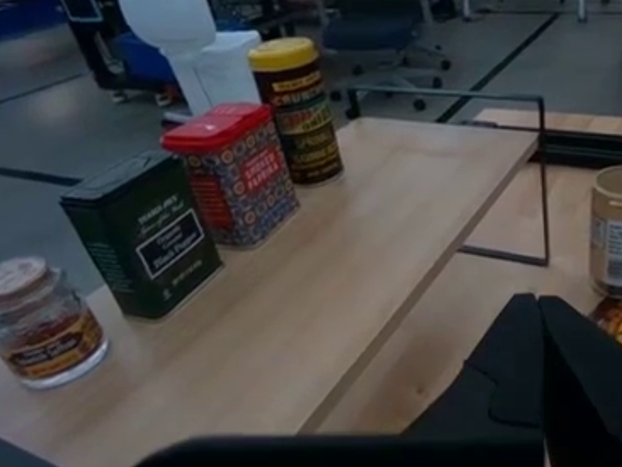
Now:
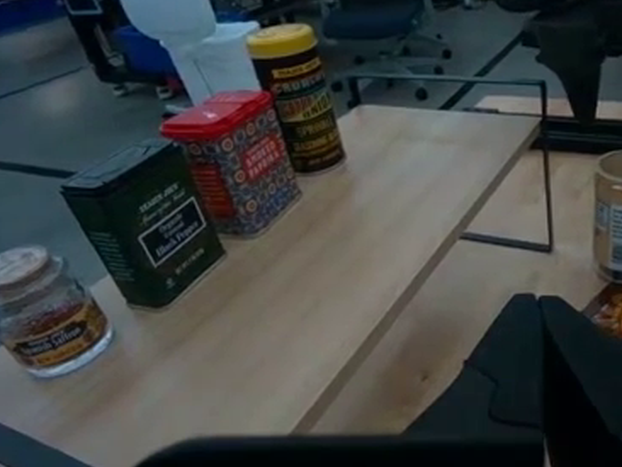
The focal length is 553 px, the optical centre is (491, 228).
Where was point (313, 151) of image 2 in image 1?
[312, 164]
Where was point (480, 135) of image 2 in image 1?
[478, 148]
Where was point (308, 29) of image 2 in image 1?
[309, 43]
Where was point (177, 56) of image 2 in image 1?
[177, 64]
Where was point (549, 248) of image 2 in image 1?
[546, 262]
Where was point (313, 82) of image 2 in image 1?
[313, 95]
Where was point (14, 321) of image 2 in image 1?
[10, 332]
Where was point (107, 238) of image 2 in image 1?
[105, 249]
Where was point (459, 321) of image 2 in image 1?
[455, 334]
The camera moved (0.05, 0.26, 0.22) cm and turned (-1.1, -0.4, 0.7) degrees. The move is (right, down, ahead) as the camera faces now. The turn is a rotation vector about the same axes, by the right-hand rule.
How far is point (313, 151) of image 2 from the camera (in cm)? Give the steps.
Same point in image 1: (312, 164)
Lens distortion: small
Corrected for the turn = (312, 164) rotated by (1.1, 0.4, -0.7) degrees = (315, 156)
Parallax in y = 156 − 151 = 5 px, too small to triangulate
Depth by eye ≈ 43.2 cm
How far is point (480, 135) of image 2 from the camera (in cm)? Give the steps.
Same point in image 1: (478, 148)
Lens distortion: small
Corrected for the turn = (478, 148) rotated by (1.1, 0.4, -0.7) degrees = (481, 137)
Parallax in y = 137 − 135 = 2 px, too small to triangulate
Depth by eye ≈ 47.6 cm
